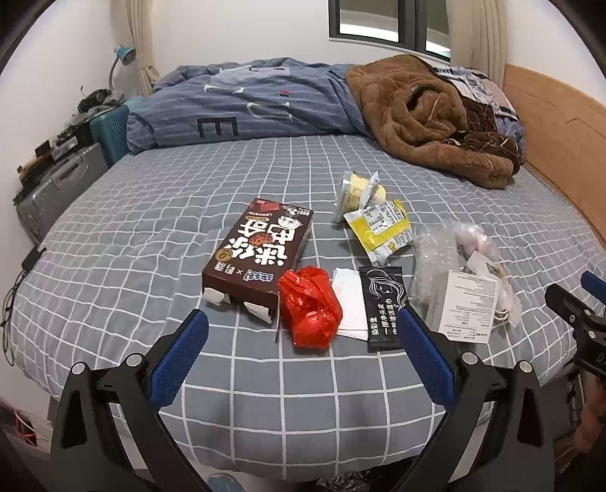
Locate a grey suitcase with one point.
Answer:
(57,189)

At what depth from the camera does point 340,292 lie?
0.27 m

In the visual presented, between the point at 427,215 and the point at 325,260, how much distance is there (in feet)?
0.78

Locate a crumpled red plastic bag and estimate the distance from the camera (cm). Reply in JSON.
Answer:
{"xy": [311, 307], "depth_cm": 20.0}

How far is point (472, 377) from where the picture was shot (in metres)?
0.05

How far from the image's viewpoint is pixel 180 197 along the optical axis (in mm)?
459

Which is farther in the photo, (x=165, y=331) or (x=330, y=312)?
(x=165, y=331)

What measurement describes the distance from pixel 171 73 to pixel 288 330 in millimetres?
1268

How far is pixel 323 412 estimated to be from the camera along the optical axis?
172mm

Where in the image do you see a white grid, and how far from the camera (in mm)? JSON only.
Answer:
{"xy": [114, 265], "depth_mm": 296}

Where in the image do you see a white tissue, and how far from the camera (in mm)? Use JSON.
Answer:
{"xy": [350, 299], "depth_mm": 260}

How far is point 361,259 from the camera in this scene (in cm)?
31.6

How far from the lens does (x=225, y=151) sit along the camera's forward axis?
0.69m

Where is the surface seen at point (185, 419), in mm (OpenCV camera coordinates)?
(-112, 166, 160)

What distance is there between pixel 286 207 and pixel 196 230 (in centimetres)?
16.5

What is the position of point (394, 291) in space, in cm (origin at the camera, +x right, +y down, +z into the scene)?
(11.6, 5.3, 26.7)

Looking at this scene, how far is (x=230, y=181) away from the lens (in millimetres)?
507

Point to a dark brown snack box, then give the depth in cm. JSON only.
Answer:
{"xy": [261, 254], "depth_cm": 25.9}

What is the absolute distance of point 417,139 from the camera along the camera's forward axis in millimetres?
609

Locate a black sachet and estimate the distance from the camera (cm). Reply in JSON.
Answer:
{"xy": [383, 307], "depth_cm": 24.7}

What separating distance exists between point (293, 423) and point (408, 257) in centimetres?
26.7

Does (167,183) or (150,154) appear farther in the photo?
(150,154)

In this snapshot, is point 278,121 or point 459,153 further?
point 278,121
